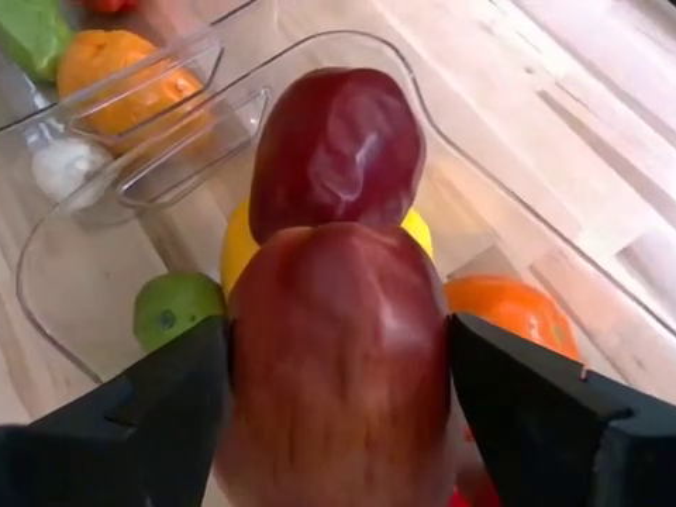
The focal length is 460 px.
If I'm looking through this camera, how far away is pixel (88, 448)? Approximately 0.045 m
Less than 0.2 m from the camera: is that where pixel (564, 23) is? No
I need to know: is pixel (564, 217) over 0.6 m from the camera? No
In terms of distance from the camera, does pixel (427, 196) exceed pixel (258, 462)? Yes
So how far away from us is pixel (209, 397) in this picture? Approximately 0.084 m
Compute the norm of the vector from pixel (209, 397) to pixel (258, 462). Approximately 0.018 m
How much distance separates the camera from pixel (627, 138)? Approximately 0.309 m
